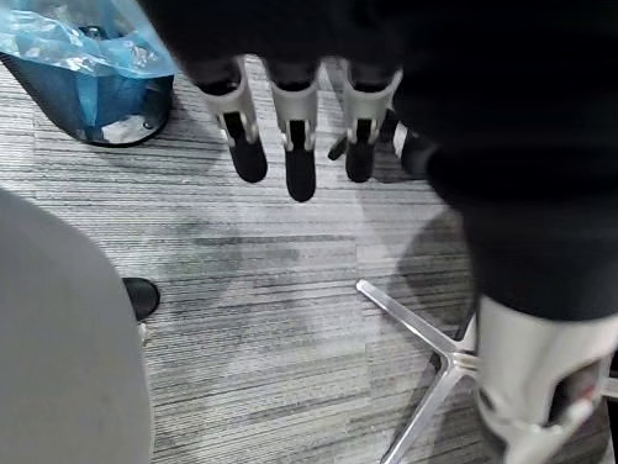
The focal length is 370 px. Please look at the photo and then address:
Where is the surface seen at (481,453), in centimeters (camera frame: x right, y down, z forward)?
(33.5, 42.9, 67.2)

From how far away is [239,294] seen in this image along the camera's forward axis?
1.918ft

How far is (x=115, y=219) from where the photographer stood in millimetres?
548

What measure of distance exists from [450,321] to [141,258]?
1.820ft

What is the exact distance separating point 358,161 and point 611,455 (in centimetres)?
104.3

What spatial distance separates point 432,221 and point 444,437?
412 millimetres

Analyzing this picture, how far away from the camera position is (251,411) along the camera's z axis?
55.9 cm

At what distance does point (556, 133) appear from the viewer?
4.5 cm

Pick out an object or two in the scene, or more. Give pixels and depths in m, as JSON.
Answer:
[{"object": "small bin", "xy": [91, 105], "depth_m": 0.472}]

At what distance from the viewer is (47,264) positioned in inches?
5.40

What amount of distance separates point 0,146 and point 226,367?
41.8 centimetres

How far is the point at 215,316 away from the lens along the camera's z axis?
1.859 ft

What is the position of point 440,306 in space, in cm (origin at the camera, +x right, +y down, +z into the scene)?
(25.9, 14.6, 70.1)

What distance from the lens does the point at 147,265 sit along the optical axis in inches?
21.58

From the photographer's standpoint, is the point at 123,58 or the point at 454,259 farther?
the point at 454,259

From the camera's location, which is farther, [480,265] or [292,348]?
[292,348]

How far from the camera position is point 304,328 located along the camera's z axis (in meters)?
0.609

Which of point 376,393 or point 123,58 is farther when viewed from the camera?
point 376,393
